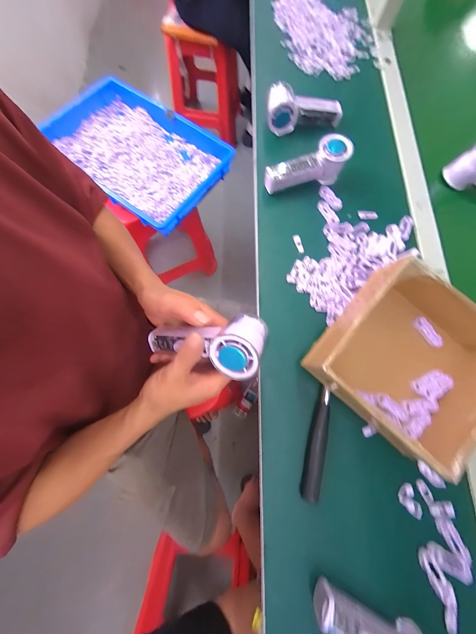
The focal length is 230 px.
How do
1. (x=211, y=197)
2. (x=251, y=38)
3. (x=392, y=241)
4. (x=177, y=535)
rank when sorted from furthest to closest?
(x=211, y=197)
(x=251, y=38)
(x=177, y=535)
(x=392, y=241)

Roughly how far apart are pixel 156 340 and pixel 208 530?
1.470 feet

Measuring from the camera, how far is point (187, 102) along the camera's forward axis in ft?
3.752

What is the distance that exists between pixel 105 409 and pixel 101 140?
2.791ft

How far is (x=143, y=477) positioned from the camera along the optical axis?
16.94 inches

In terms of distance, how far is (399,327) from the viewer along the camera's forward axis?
0.388m

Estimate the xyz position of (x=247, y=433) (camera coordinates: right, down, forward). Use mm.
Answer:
(42, 520, 986)

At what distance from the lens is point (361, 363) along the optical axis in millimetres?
446

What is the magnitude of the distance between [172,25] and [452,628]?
1701 millimetres

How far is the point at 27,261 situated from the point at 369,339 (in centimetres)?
50.0

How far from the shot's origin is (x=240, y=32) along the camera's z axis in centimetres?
84.8

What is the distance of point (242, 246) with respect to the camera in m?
1.265

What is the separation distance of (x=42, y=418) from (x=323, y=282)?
16.69 inches

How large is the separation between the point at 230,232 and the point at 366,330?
1012 mm

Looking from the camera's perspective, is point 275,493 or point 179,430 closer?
point 275,493

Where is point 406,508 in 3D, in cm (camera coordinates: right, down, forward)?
(23.2, 26.5, 30.9)

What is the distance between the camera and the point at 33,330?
0.207m

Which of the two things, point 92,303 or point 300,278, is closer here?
point 92,303

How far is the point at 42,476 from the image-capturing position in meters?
0.264

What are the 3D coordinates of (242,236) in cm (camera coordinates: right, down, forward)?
(2.5, -43.6, 124.1)

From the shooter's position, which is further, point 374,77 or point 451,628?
point 374,77

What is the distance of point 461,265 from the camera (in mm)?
546

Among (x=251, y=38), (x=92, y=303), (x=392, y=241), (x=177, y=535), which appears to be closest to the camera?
(x=92, y=303)
